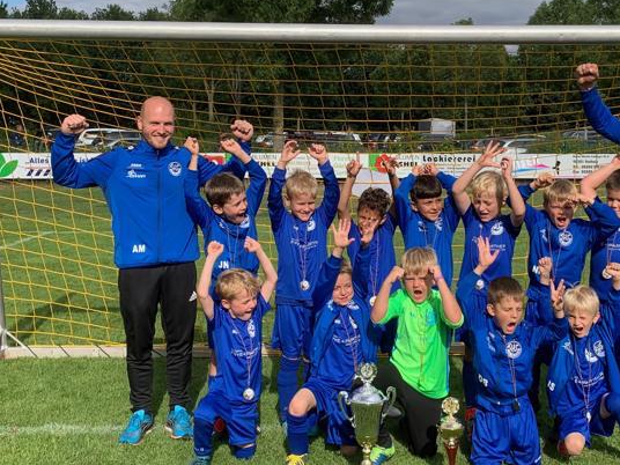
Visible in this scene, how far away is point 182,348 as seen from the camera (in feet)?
13.8

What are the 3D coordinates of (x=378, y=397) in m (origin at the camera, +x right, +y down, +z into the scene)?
(0.33, 0.76, 3.41)

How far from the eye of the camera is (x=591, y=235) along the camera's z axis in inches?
156

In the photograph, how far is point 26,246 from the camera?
10.8 metres

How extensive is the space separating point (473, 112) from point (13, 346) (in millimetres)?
4274

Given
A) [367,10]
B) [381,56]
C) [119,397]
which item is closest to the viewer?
[119,397]

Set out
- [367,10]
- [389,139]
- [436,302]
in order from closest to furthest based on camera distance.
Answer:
[436,302] → [389,139] → [367,10]

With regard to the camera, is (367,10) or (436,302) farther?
(367,10)

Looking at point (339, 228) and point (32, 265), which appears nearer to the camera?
point (339, 228)

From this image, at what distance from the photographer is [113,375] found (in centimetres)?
523

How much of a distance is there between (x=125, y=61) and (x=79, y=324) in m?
2.52

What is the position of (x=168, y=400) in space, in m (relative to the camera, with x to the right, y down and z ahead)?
(-0.88, 1.04, 4.71)

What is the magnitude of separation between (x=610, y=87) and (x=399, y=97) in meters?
2.12

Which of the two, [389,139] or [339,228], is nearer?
[339,228]

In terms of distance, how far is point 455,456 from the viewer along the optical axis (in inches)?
133

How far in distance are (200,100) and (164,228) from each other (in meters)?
3.86

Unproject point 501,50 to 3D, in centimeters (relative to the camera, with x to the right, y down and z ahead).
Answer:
(149, -141, 532)

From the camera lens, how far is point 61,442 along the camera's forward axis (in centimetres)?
409

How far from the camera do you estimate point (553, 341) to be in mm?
3779

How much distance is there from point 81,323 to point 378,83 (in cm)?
345

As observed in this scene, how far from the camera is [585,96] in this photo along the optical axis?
386 centimetres

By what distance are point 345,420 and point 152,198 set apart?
158 cm

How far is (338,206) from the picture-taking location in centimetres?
436
